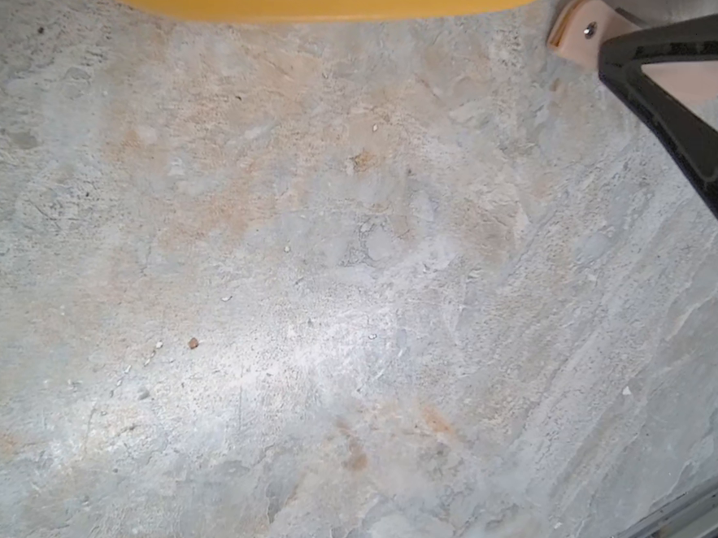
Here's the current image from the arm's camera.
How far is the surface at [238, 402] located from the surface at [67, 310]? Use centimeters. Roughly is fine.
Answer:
7
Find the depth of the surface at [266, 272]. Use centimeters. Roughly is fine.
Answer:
20
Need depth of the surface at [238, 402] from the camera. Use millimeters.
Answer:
206
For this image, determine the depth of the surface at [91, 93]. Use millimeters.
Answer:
154
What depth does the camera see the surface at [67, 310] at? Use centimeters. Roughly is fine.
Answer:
17
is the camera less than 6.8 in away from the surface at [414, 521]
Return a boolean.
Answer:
false
